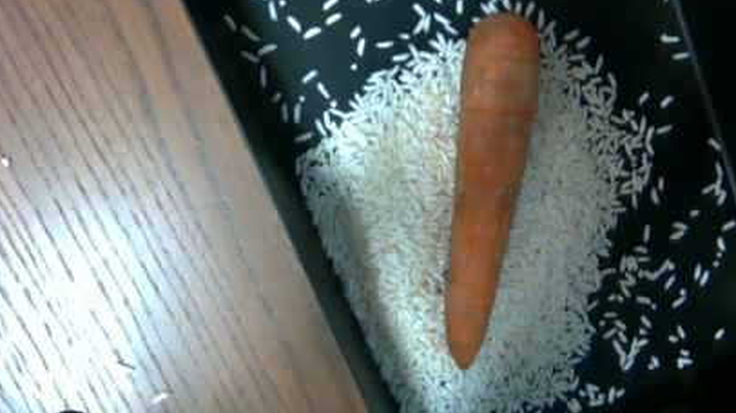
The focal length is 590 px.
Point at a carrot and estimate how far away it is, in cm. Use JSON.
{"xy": [503, 57], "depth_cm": 20.1}
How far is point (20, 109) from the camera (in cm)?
20.8
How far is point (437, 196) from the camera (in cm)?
22.7
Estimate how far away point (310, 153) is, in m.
0.22
